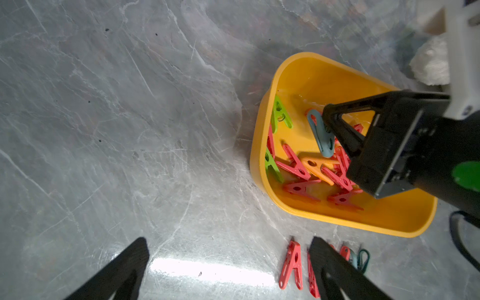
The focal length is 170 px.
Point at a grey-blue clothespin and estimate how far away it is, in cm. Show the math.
Position in the image: (322, 140)
Edges: (313, 109), (332, 155)
Apparent span = √((332 - 313)² + (155 - 109)²) = 50 px
True span ≈ 5.8 cm
Depth = focal length · true span / apparent span = 170 · 5.8 / 50 = 19.7 cm
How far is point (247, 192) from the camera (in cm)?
22.4
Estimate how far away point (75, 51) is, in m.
0.191
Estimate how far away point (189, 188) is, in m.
0.208
